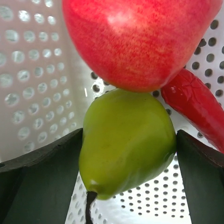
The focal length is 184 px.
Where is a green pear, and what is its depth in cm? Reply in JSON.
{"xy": [122, 140], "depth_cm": 10.5}
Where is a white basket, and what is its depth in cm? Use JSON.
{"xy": [29, 70], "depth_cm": 11.7}
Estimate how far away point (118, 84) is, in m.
0.093
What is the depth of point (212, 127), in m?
0.137
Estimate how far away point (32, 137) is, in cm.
12.4
